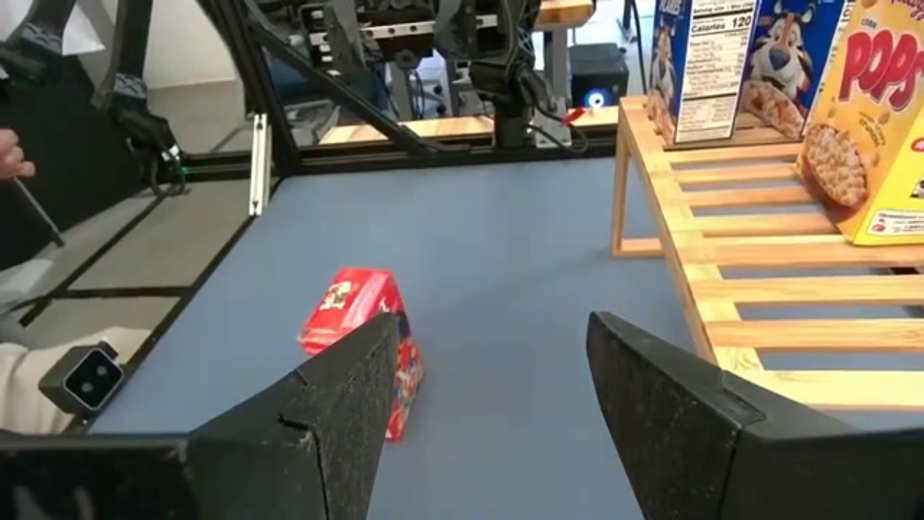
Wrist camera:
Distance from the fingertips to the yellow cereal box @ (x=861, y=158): two hundred thirty millimetres.
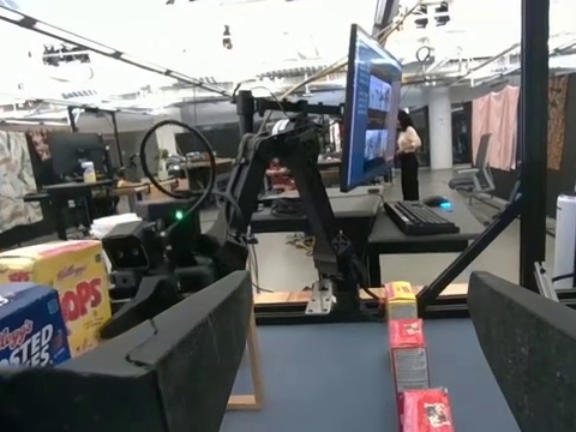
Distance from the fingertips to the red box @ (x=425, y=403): two hundred ninety-two millimetres.
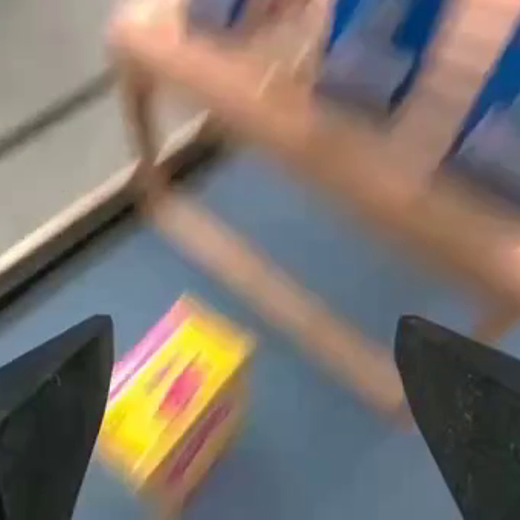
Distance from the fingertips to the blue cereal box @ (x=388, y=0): one hundred forty-three millimetres.
